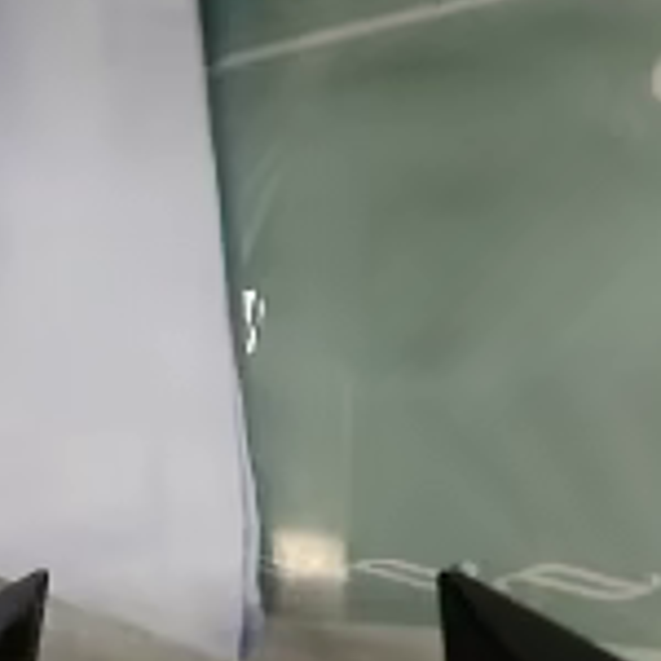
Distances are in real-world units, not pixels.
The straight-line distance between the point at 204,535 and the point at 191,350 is 6.8 cm.
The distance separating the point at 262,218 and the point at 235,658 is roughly 16.6 cm.
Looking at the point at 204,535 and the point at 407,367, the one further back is the point at 204,535.
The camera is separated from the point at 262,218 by 19.4 cm.
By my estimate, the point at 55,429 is 25.7 cm from the camera.
